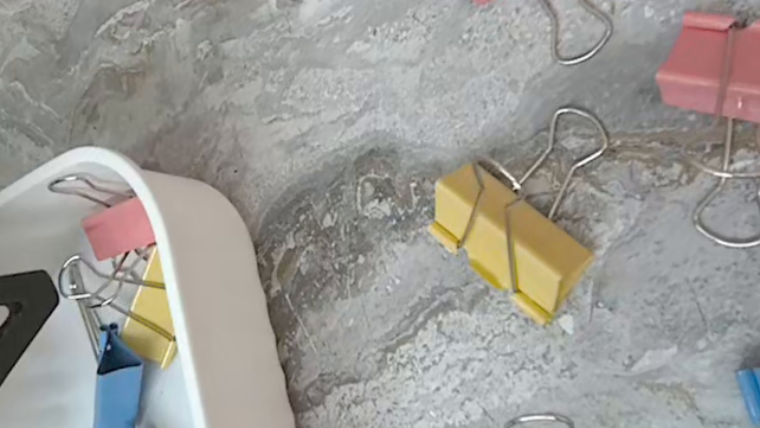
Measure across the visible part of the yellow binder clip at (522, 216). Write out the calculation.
Real size ≈ 6.1 cm
Edges: (477, 272), (601, 121)
Size in the image = sqrt((601 - 477)^2 + (272 - 121)^2) = 195 px
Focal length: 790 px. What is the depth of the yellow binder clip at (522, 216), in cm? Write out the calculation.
Depth = focal length * real size / size in the image = 790 * 6.1 / 195 = 24.7 cm
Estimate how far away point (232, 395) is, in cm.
28.3
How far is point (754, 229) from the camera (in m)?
0.228
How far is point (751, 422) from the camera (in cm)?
22.8
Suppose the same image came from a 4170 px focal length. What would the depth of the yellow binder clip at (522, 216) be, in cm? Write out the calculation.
Depth = focal length * real size / size in the image = 4170 * 6.1 / 195 = 130.4 cm
